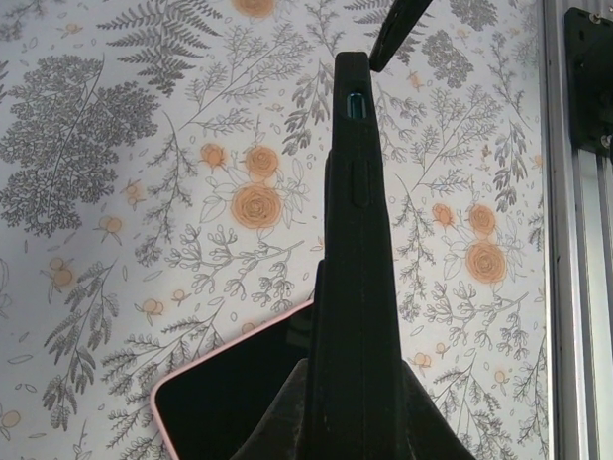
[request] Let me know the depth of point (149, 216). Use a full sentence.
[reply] Point (149, 216) has a depth from the camera of 33.0cm.
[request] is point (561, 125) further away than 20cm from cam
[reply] yes
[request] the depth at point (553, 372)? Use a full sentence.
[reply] In this image, the depth of point (553, 372) is roughly 34.2cm.
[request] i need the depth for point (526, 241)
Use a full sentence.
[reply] The camera sees point (526, 241) at a depth of 38.0cm.
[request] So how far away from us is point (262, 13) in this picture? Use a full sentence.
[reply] The distance from the camera to point (262, 13) is 41.5cm.
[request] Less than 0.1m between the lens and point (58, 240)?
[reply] no
